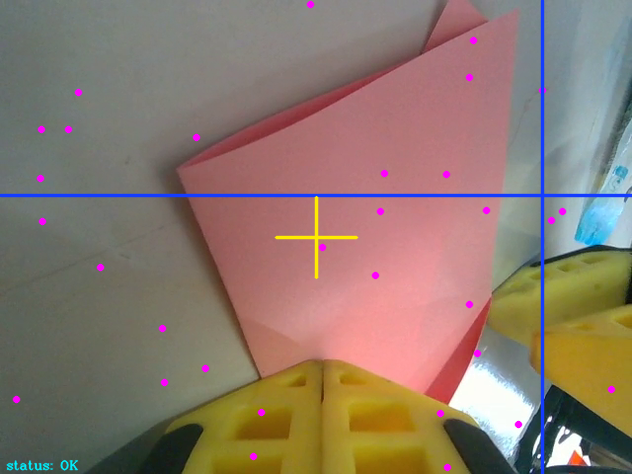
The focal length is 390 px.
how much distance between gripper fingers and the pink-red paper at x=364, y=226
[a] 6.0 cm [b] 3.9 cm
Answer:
b
